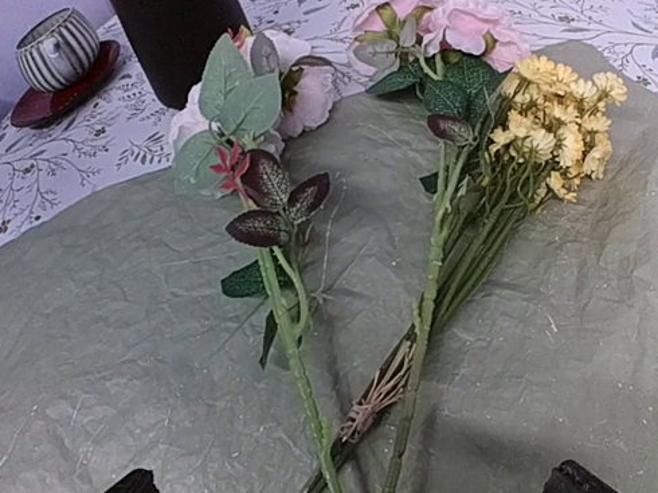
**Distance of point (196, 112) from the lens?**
25.7 centimeters.

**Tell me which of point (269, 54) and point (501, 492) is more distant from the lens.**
Point (269, 54).

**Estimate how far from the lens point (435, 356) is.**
18.9 centimeters.

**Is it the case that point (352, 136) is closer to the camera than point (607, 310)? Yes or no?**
No.

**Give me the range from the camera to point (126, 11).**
29.2 centimeters.

